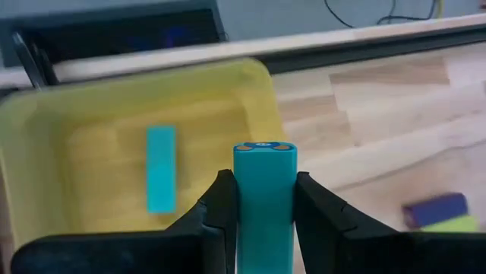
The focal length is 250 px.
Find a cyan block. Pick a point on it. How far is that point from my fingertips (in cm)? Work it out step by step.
Where the fingertips would meet: at (267, 182), depth ≈ 11.0 cm
Cyan block: at (161, 134), depth ≈ 22.0 cm
Forward = object depth - fingertip depth = 22.0 - 11.0 = 11.0 cm
Right of the fingertips ≈ -8.5 cm
Down from the fingertips ≈ -2.4 cm
Distance = √(forward² + right² + down²) = √(11.0² + (-8.5)² + (-2.4)²) = 14.1 cm
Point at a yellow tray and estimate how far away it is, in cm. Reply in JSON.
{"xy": [73, 128], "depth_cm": 21.9}
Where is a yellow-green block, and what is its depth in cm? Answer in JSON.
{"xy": [463, 224], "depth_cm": 28.0}
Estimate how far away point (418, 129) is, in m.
0.299
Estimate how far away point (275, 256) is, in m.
0.092
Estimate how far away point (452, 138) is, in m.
0.309
